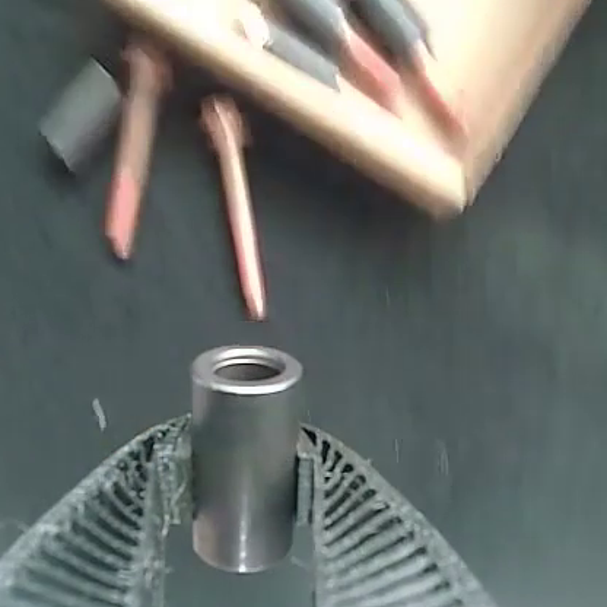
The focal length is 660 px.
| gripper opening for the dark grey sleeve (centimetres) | 1.9 |
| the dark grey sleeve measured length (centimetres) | 4.2 |
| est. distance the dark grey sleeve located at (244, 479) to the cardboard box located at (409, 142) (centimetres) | 16.6 |
